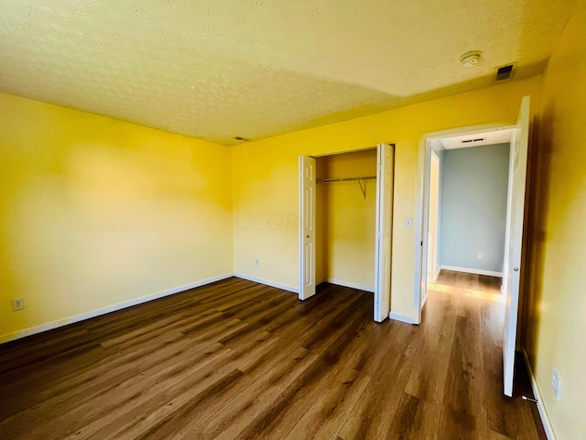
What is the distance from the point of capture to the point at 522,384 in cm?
191

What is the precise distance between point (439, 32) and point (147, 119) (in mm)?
3270

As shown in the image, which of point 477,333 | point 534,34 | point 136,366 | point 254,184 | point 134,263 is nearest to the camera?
point 534,34

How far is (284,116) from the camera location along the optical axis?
3.15 metres

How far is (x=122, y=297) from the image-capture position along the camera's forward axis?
338 centimetres

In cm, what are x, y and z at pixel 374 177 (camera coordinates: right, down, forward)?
(126, -65, 381)

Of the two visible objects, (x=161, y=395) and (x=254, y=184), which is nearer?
(x=161, y=395)

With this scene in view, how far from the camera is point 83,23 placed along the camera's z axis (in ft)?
5.06

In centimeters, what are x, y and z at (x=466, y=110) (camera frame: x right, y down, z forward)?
(174, -110, 246)

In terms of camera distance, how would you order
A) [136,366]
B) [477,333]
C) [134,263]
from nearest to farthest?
[136,366]
[477,333]
[134,263]

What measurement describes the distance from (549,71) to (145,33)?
9.68 feet

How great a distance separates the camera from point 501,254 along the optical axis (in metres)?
4.71

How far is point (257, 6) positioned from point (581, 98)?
1826 millimetres

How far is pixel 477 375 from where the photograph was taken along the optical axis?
2015mm

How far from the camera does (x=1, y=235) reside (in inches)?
99.0

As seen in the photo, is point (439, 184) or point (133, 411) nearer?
point (133, 411)

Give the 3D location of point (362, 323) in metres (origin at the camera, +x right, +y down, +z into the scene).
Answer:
(0.82, 1.22, 2.91)

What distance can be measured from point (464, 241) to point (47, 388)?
6.34 metres

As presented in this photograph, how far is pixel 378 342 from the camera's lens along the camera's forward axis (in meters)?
2.52

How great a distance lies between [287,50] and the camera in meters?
1.81

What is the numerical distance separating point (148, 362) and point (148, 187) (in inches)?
92.7

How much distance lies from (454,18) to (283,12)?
1032mm

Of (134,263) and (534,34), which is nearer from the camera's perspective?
(534,34)
